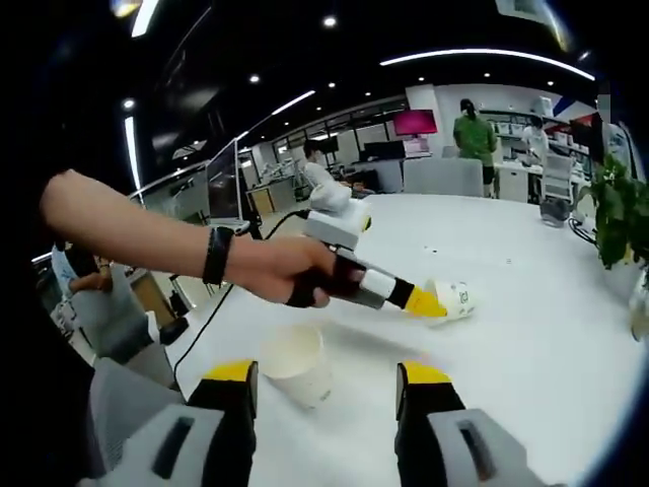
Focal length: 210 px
Depth comparison between the point at 460,287 and the upright white paper cup at 296,363: which is farther? point at 460,287
What's the distance to the point at 243,249 from the camera position in cm? Number only. 19.6
Report the point-to-point distance between the point at 397,426 and the upright white paper cup at 296,363. I need it in cm. Number only. 14.2
Could you estimate how far the point at 397,426 is from the camera in cm? Number only. 18.0
Estimate, in the real 3D scene, the distance from the point at 472,116 to the point at 243,249. I need it in cm. Number only. 236.0
Work out how far the point at 472,116 is from the camera's viewpoint. I need it in cm. Number only. 135.2
Who is nearer to the camera, the point at 345,265 or the point at 361,132? point at 345,265
